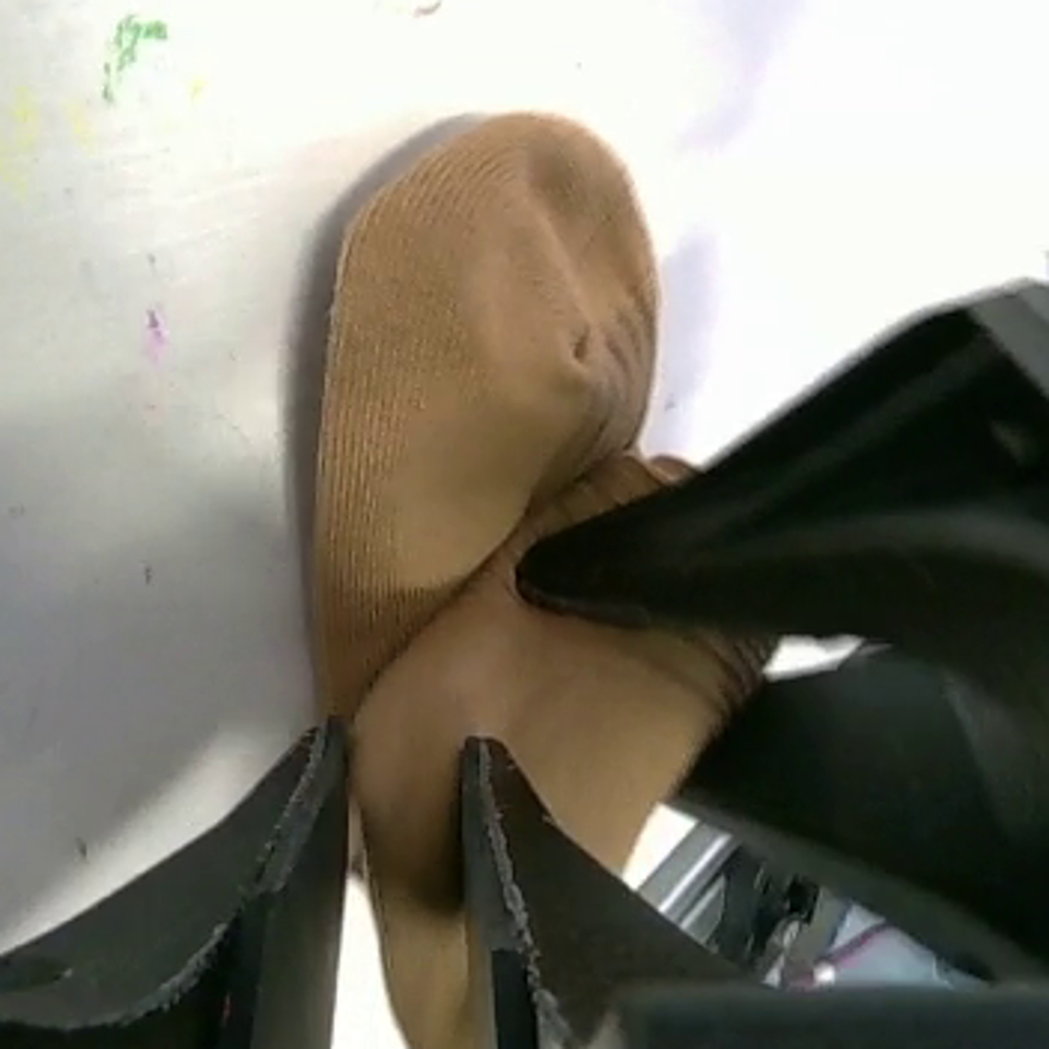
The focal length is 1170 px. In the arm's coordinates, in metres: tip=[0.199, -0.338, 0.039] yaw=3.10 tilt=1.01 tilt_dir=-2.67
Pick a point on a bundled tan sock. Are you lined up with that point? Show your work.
Bundled tan sock: at (493, 314)
Going straight down, the gripper lands at: (245, 689)
Error right in the picture ≈ 0.038 m
Error up in the picture ≈ 0.049 m
Picture right, in the arm's axes = (cos(yaw), sin(yaw)) = (cos(3.10), sin(3.10)) = (-0.999, 0.042)
Picture up, in the arm's axes = (-sin(yaw), cos(yaw)) = (-0.042, -0.999)
Move = error right × picture right + error up × picture up = 0.038 × (-0.999, 0.042) + 0.049 × (-0.042, -0.999) = (-0.040, -0.047) m
Goal = tip + move = (0.199, -0.338) + (-0.040, -0.047) = (0.159, -0.385) m
Distance to move = √((-0.040)² + (-0.047)²) = 0.062 m
Lined up (within 0.02 m)? 0.062 ≥ 0.02, so no
